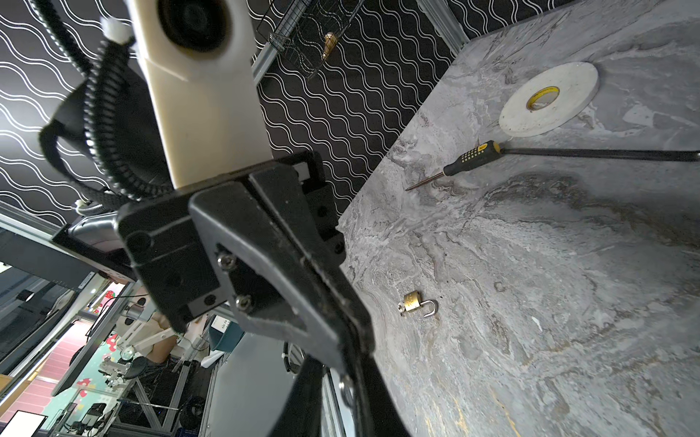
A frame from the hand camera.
### What's the range from the camera to the spot at pixel (228, 289)? Measure in millimetres.
Around 110 mm

### how far apart the spot at pixel (281, 339) and the white tape roll at (549, 100)
Measure in millimetres.
Around 478 mm

### For this image, is the camera closer to the spot at pixel (54, 126) or not, when compared with the black-handled screwdriver at (471, 157)?
Yes

### Work out whether the small silvery key at (401, 308) or the spot at pixel (483, 287) is the more distant one.
The small silvery key at (401, 308)

### What's the range from the camera to the white tape roll at (549, 100)? Measure in millimetres.
Around 366 mm

### The spot at pixel (281, 339) is less than 200 mm from camera, true?
Yes

### What's the distance between the spot at pixel (54, 126) and the small silvery key at (401, 308)? Measure in millimetres.
Around 407 mm

